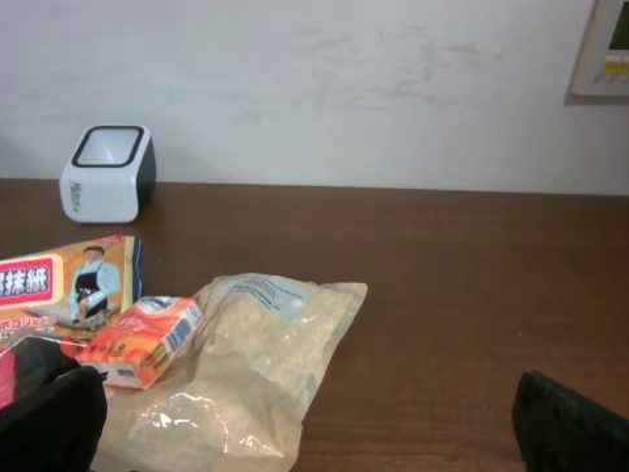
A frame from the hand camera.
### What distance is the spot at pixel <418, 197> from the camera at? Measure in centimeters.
about 60.6 cm

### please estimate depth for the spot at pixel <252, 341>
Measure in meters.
about 0.312 m

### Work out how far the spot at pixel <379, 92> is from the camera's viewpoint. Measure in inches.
about 22.3 in

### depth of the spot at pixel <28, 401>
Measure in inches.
about 2.9 in

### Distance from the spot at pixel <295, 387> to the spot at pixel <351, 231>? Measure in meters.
about 0.251 m

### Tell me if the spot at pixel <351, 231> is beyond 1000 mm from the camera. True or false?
false

